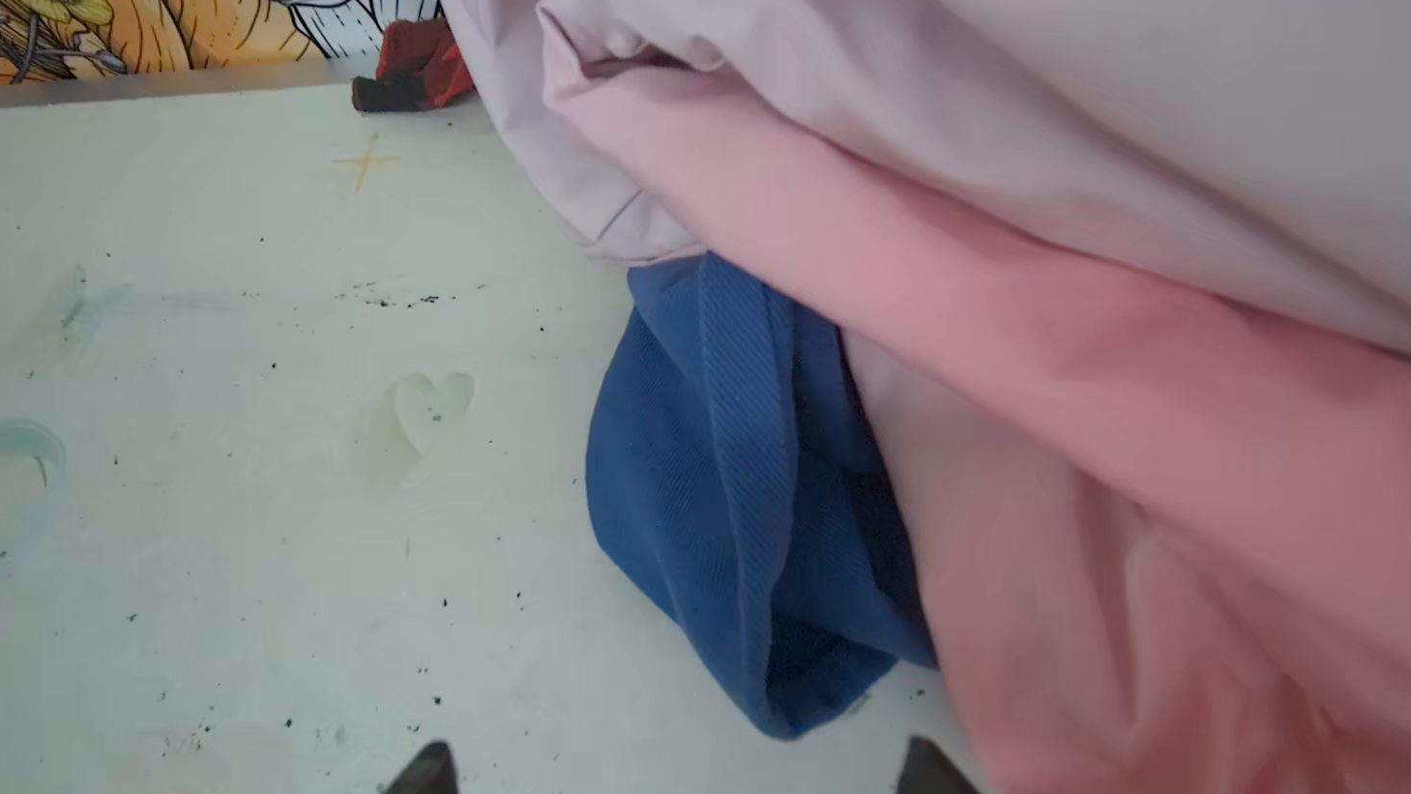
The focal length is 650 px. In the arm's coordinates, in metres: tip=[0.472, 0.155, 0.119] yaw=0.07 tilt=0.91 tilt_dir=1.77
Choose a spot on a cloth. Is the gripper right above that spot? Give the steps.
Cloth: pixel (731, 495)
Going straight down, the gripper lands at: (731, 748)
Error right in the image ≈ 0.008 m
Error up in the image ≈ 0.048 m
Image right, in the arm's axes = (cos(yaw), sin(yaw)) = (cos(0.07), sin(0.07)) = (0.998, 0.070)
Image up, in the arm's axes = (-sin(yaw), cos(yaw)) = (-0.070, 0.998)
Move = error right × image right + error up × image up = 0.008 × (0.998, 0.070) + 0.048 × (-0.070, 0.998) = (0.005, 0.048) m
New position = tip + move = (0.472, 0.155) + (0.005, 0.048) = (0.477, 0.203) m
Length of the move = √(0.005² + 0.048²) = 0.048 m
Lined up (within 0.02 m)? 0.048 ≥ 0.02, so no
